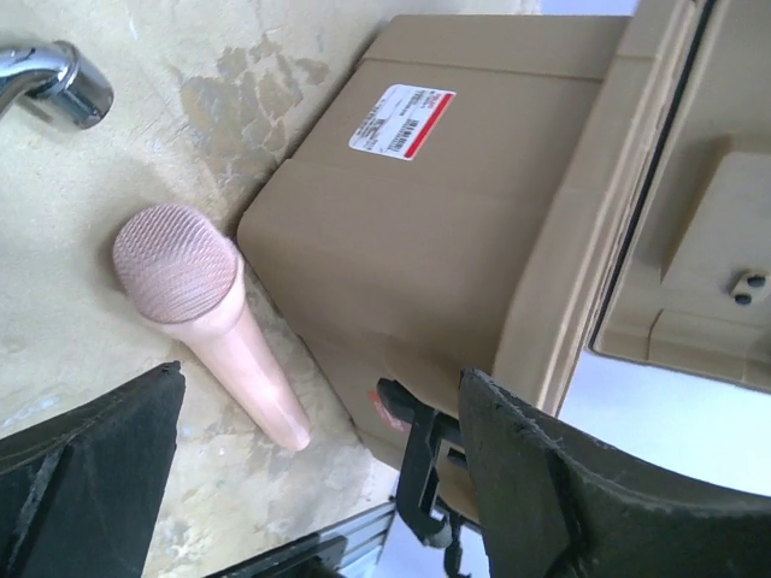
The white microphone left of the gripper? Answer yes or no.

yes

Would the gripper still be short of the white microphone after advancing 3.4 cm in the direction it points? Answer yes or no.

yes

